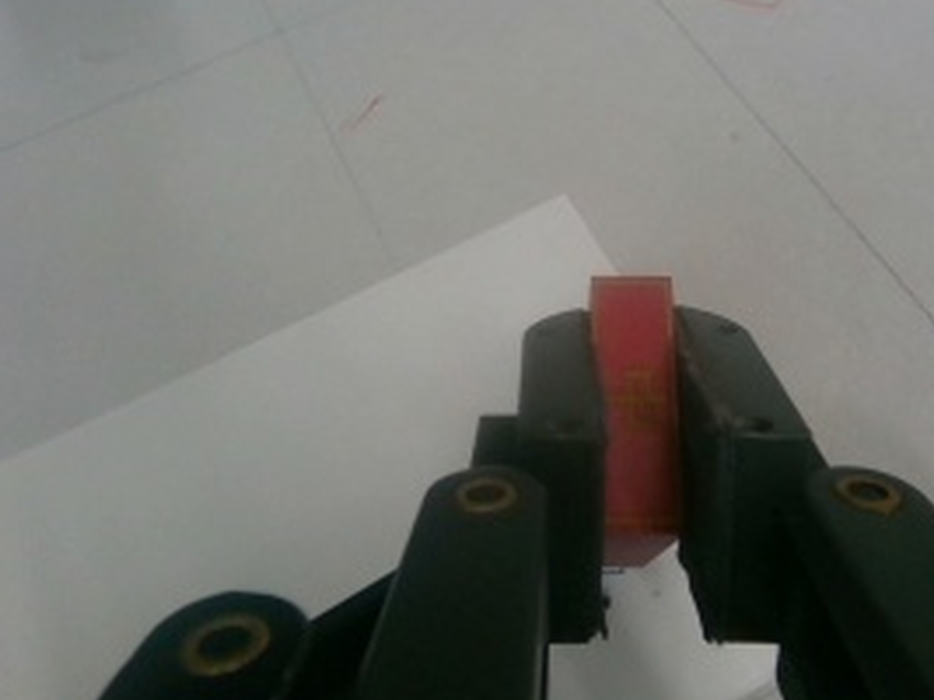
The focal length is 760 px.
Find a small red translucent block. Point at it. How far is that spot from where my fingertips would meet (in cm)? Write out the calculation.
Where the fingertips would meet: at (622, 376), depth ≈ 11.2 cm
Small red translucent block: at (631, 309), depth ≈ 10.7 cm
Forward = object depth − fingertip depth = 10.7 − 11.2 = -0.5 cm
Right of the fingertips ≈ 0.1 cm
Down from the fingertips ≈ -1.0 cm
Total distance = √(forward² + right² + down²) = √((-0.5)² + 0.1² + (-1.0)²) = 1.1 cm
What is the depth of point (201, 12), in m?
0.211
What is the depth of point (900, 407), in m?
0.146
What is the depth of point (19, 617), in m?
0.143
